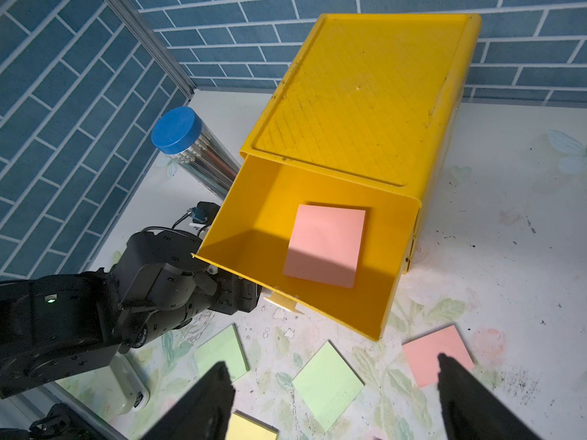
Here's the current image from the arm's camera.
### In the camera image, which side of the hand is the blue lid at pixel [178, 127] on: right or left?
left

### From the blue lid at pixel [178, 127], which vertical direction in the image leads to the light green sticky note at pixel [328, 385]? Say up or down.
down

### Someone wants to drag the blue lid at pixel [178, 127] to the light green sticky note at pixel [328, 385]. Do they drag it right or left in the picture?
right

